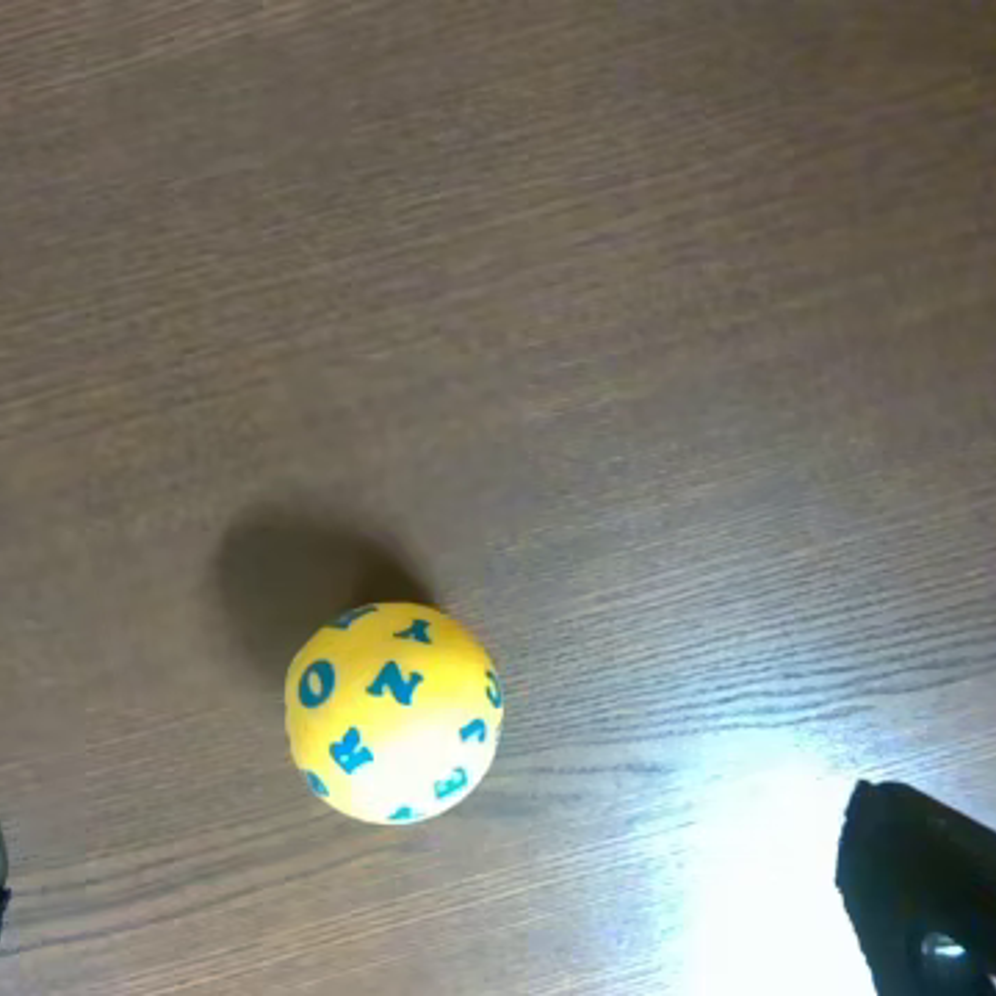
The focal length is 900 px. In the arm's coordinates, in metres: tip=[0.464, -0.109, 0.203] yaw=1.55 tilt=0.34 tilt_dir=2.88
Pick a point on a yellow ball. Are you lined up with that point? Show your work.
Yellow ball: at (394, 687)
Going straight down, the gripper lands at: (382, 536)
Gap right in the picture ≈ 0.002 m
Gap up in the picture ≈ -0.033 m
Picture right, in the arm's axes = (cos(yaw), sin(yaw)) = (cos(1.55), sin(1.55)) = (0.021, 1.000)
Picture up, in the arm's axes = (-sin(yaw), cos(yaw)) = (-1.000, 0.021)
Move = gap right × picture right + gap up × picture up = 0.002 × (0.021, 1.000) + (-0.033) × (-1.000, 0.021) = (0.033, 0.001) m
New position = tip + move = (0.464, -0.109) + (0.033, 0.001) = (0.497, -0.108) m
Length of the move = √(0.033² + 0.001²) = 0.033 m
Lined up (within 0.02 m)? 0.033 ≥ 0.02, so no
